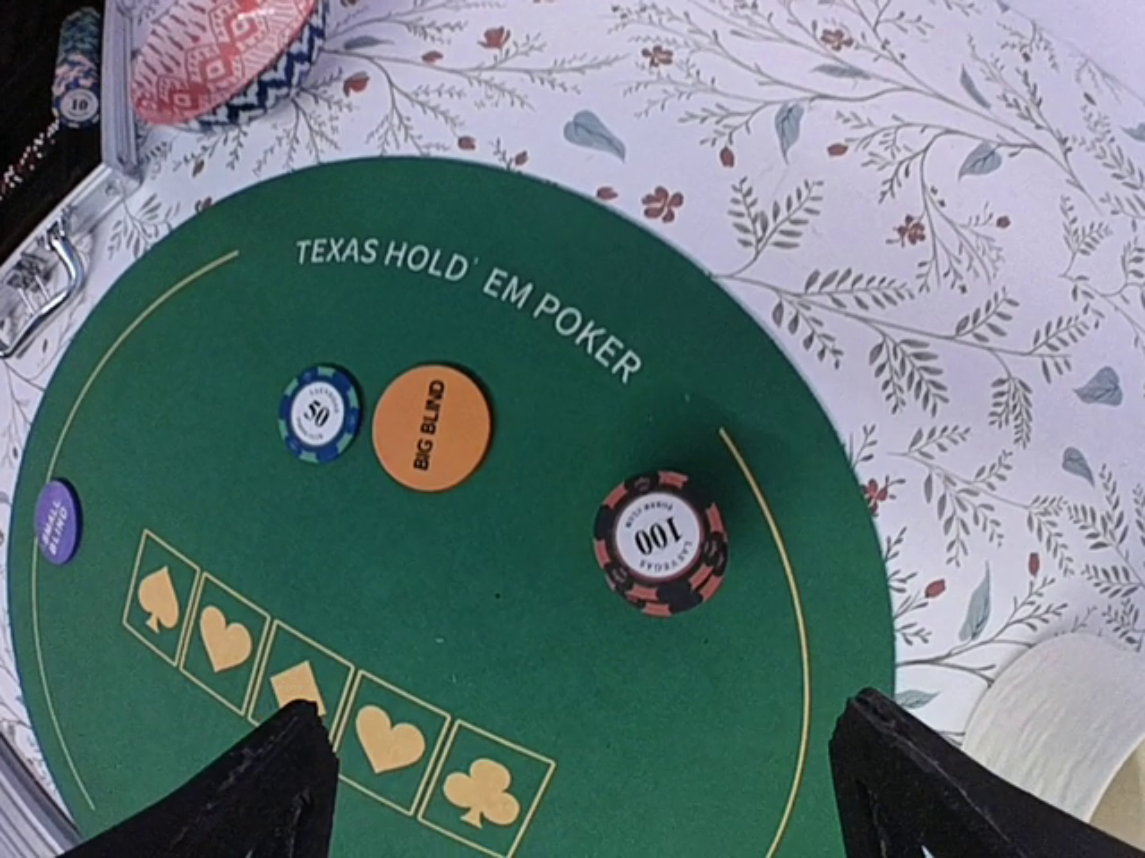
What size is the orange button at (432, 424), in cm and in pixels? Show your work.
Physical span ≈ 4.9 cm
Endpoints: (432, 365), (432, 490)
Apparent span = 490 - 365 = 125 px
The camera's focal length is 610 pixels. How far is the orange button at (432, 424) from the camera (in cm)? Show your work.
Depth = focal length * physical span / apparent span = 610 * 4.9 / 125 = 23.9 cm
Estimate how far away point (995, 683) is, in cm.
19.4
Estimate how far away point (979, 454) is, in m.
0.209
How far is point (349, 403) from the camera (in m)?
0.237
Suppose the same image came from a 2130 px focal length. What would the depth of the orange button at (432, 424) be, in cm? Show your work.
Depth = focal length * physical span / apparent span = 2130 * 4.9 / 125 = 83.5 cm
